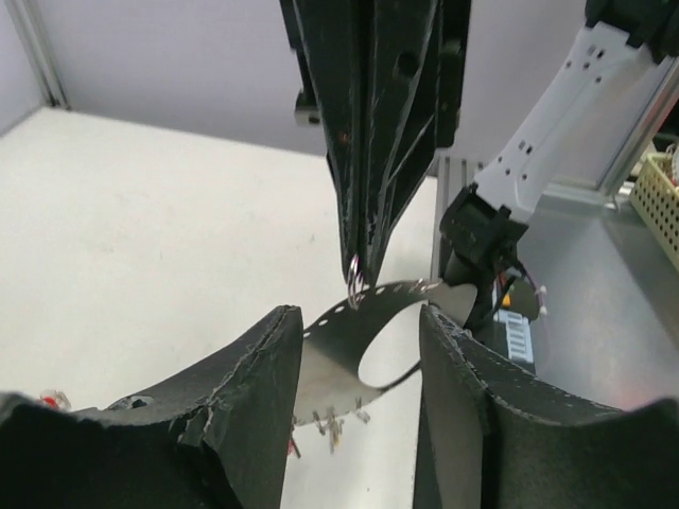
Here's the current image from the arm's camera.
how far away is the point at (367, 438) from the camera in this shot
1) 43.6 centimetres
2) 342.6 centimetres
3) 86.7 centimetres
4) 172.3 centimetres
1)

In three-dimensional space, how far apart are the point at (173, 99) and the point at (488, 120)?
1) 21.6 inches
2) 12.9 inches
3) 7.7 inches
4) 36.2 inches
1)

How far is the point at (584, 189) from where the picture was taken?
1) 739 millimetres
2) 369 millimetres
1)

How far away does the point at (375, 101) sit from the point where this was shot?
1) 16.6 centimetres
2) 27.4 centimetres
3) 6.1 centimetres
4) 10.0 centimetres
1)

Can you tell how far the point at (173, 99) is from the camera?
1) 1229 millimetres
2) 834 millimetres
2)

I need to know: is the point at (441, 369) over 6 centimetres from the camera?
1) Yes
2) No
1)

